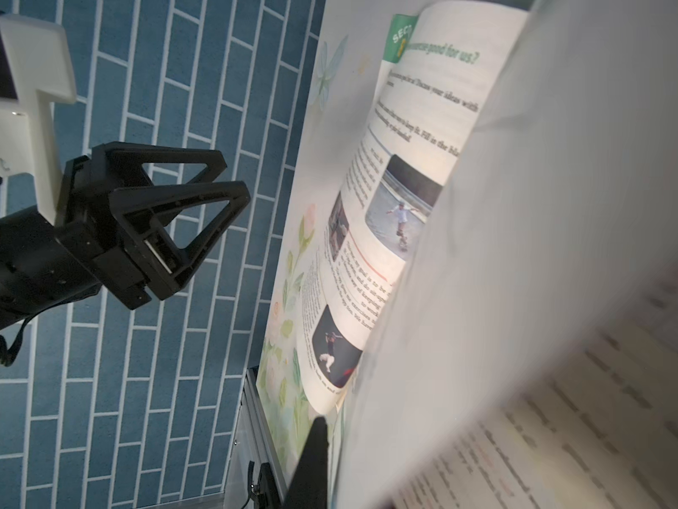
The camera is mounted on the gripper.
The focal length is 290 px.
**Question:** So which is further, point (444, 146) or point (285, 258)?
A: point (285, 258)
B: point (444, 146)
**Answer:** A

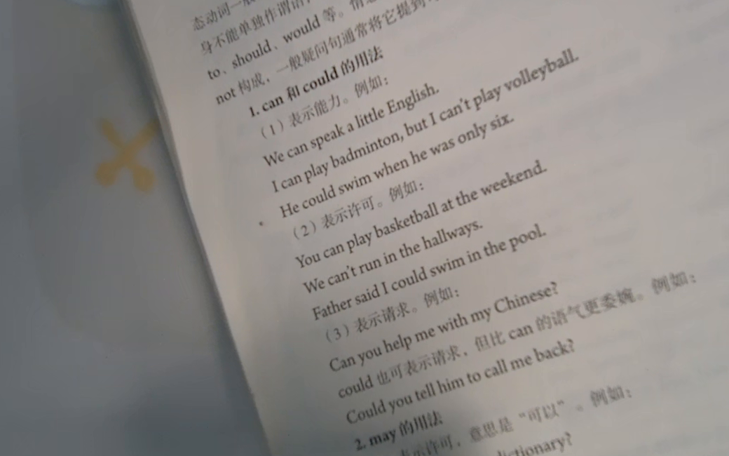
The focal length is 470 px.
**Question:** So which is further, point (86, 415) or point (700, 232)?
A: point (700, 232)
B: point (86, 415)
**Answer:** B

